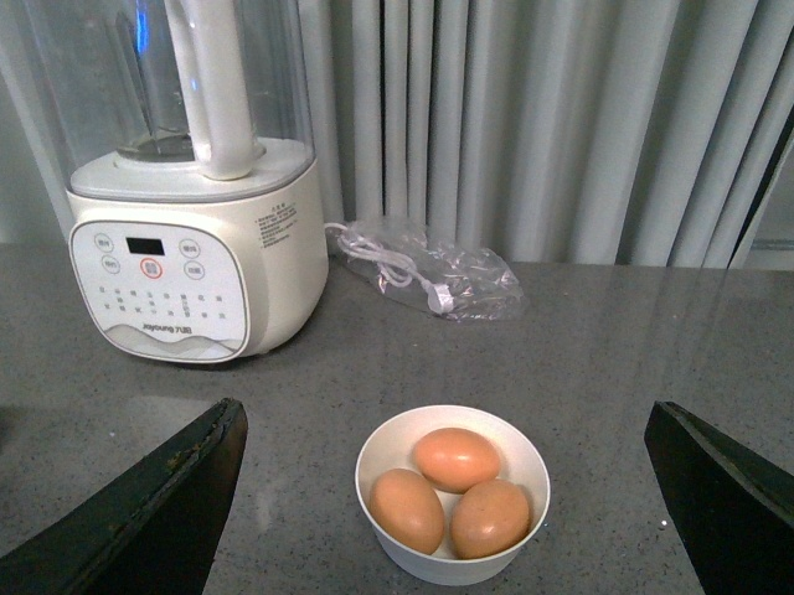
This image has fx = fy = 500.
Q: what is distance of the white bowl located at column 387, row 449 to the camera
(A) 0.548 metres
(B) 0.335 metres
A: (B)
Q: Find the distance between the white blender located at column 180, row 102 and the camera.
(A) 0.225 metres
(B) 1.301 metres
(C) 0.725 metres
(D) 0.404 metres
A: (D)
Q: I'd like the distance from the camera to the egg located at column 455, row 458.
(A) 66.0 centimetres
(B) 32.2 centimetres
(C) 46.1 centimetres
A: (B)
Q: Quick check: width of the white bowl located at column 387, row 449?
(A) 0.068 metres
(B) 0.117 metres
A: (B)
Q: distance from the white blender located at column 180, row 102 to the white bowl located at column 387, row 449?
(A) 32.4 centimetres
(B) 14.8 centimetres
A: (A)
